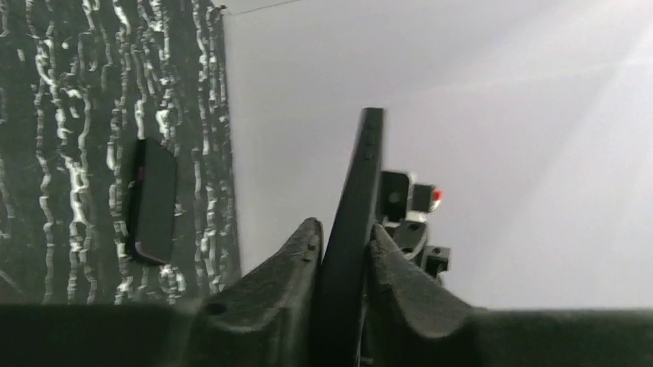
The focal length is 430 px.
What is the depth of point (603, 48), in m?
0.77
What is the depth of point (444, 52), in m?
0.83
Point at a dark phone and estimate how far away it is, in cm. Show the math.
Pixel: (149, 221)
Edges: (148, 261), (156, 141)
Apparent size = √((156 − 148)² + (261 − 141)²) = 120 px
Real size ≈ 15.2 cm
Depth = focal length × real size / apparent size = 430 × 15.2 / 120 = 54.5 cm
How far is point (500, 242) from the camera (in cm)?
76.4
